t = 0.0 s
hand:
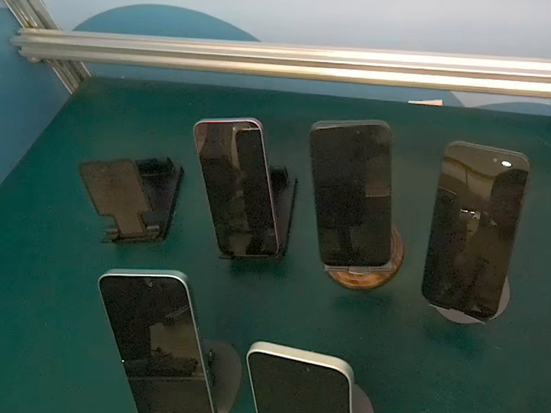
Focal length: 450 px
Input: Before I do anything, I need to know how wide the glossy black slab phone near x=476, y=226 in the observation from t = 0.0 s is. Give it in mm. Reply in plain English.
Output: 71 millimetres or so.
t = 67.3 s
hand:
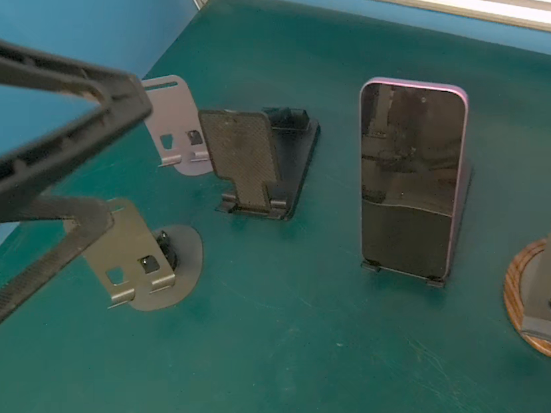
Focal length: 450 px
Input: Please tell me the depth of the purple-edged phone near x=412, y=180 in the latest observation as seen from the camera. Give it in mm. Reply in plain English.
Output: I'd estimate 322 millimetres.
